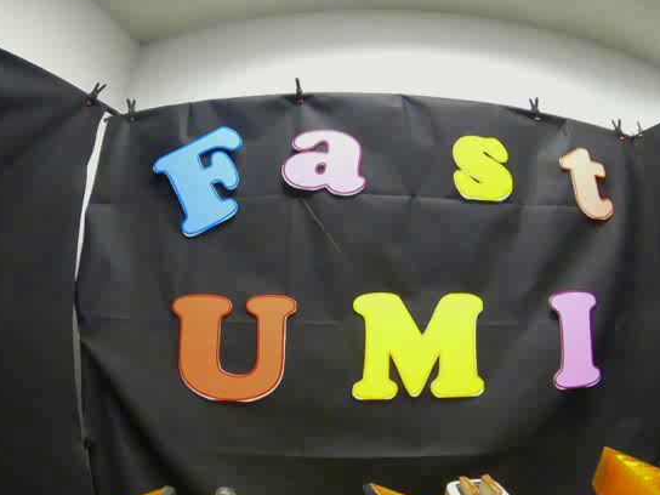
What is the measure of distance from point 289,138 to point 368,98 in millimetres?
301

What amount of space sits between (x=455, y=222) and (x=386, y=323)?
36.2 centimetres

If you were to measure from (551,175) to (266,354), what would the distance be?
103.6 centimetres

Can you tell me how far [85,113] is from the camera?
3.107 feet

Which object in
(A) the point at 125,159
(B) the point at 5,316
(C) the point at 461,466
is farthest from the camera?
(A) the point at 125,159

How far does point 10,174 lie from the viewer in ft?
2.241

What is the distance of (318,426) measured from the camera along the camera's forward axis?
32.70 inches

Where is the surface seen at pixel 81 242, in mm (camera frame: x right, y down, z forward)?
(-682, -49, 925)

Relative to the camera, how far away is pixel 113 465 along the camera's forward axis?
0.758 meters

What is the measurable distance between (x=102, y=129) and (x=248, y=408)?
1068mm

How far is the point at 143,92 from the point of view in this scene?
1.489 metres

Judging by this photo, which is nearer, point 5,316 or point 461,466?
point 5,316

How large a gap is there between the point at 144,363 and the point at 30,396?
1.039 ft

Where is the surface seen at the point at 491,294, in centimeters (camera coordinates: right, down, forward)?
(43.2, 12.2, 96.1)

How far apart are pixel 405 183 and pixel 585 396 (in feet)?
2.682

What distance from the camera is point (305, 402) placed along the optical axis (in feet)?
2.798

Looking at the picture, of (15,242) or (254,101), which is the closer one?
(15,242)

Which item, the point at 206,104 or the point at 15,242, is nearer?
the point at 15,242

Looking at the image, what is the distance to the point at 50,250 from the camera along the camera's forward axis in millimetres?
796

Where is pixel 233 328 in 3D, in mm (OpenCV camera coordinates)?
(-237, 222, 910)

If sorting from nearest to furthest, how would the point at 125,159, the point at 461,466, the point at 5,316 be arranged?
the point at 5,316 < the point at 461,466 < the point at 125,159

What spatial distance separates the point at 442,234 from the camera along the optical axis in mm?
1003

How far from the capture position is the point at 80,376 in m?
0.812
